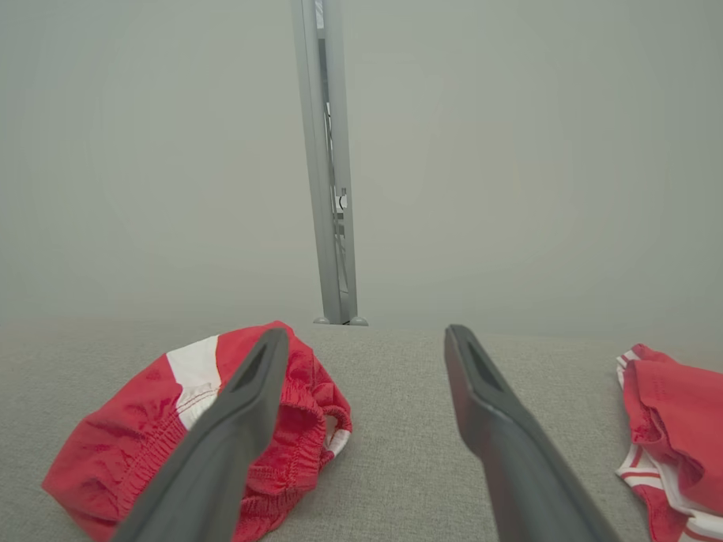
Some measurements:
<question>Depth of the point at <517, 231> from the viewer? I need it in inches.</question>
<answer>About 26.9 inches</answer>
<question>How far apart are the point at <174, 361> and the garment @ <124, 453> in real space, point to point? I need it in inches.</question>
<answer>About 2.5 inches</answer>
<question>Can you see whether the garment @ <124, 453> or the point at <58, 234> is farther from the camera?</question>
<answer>The point at <58, 234></answer>
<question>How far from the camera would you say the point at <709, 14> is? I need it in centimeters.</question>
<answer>About 53.7 centimeters</answer>
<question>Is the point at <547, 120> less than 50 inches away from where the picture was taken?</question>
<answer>Yes</answer>
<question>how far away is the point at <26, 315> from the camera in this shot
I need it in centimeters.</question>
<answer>About 99.5 centimeters</answer>
